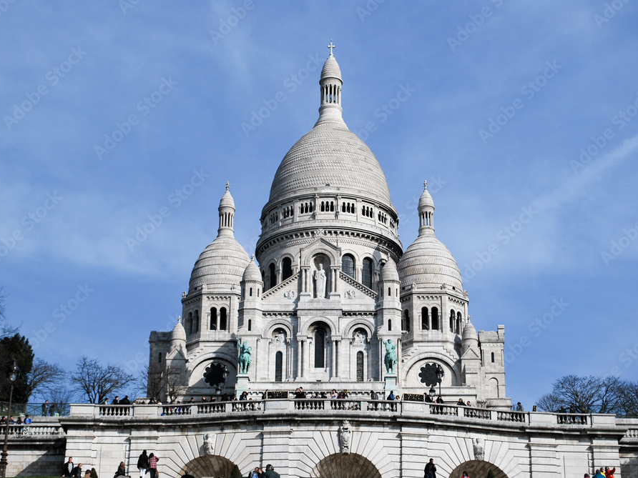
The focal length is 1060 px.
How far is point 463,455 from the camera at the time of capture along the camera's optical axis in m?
37.7

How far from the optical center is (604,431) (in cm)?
3873

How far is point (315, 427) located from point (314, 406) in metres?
1.02

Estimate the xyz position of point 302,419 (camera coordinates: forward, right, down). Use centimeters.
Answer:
(3703, -56, 628)

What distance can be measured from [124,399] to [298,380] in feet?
109

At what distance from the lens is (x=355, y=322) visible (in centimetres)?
7699

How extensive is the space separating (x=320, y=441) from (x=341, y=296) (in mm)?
41989

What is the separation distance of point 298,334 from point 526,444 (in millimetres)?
39053

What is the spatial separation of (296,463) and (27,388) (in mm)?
32208

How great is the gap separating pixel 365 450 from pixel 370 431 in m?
0.71

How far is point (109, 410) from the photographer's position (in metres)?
39.6

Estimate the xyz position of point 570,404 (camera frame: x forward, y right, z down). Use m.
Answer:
(76.10, 18.02, 11.85)

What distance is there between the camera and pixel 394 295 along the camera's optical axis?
77600mm

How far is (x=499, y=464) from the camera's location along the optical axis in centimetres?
3784

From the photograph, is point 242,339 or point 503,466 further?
point 242,339

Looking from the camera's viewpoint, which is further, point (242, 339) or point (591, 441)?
point (242, 339)

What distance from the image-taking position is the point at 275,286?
79329mm

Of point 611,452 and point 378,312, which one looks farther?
point 378,312

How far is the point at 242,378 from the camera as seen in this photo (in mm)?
68836

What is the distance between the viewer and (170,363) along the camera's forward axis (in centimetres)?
7993

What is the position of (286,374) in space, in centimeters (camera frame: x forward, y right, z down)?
(7520, -230, 962)
